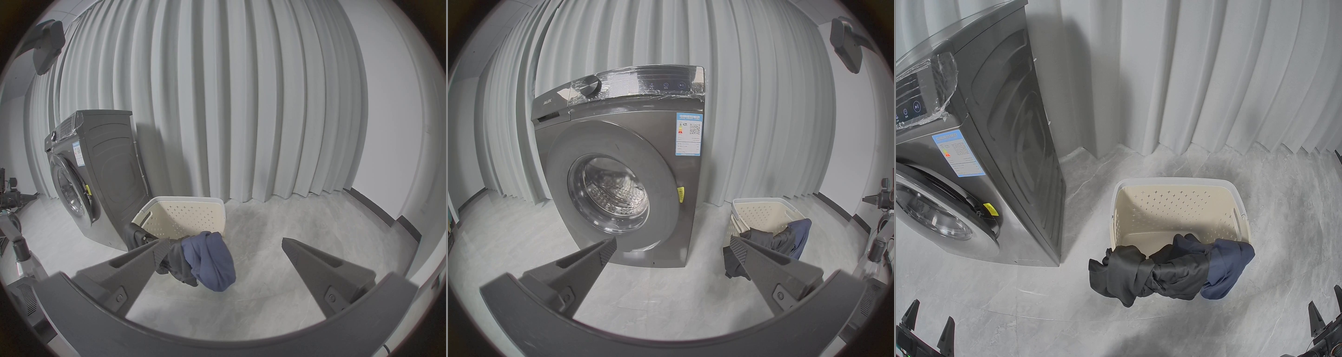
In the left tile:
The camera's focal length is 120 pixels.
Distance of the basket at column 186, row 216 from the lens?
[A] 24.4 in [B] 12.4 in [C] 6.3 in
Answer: [A]
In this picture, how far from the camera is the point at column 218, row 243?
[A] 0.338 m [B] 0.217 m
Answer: [A]
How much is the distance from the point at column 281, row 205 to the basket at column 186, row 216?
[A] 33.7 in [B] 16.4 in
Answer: [A]
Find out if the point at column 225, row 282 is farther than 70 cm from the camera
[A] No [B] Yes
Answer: [A]
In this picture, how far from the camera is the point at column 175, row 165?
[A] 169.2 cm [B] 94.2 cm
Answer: [B]
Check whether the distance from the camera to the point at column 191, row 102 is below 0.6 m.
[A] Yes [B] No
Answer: [B]
